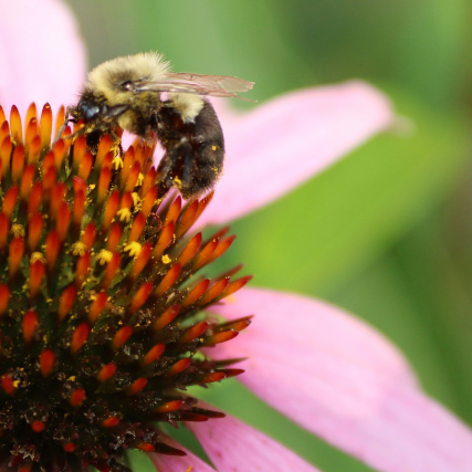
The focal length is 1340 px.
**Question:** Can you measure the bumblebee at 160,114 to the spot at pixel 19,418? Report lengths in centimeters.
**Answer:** 2.9cm

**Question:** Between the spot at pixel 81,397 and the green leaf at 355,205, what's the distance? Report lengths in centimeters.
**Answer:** 6.2cm

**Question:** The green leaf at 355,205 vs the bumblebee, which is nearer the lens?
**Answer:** the bumblebee

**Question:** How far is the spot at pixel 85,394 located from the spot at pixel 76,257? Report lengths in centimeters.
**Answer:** 1.2cm

